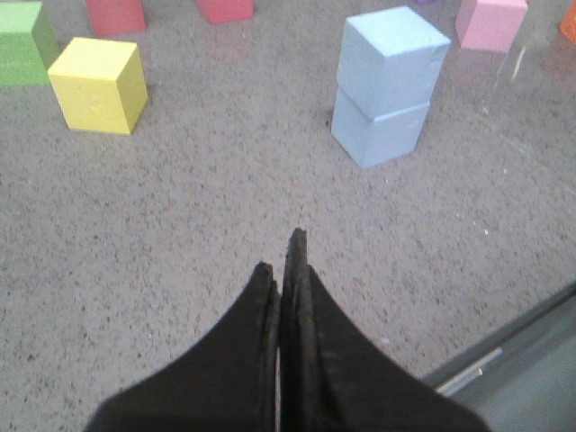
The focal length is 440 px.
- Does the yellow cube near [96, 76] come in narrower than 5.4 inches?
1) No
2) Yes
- 2)
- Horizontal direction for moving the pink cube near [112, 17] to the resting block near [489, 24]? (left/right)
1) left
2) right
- 2)
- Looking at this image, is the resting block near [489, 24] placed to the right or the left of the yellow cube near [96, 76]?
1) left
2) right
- 2)
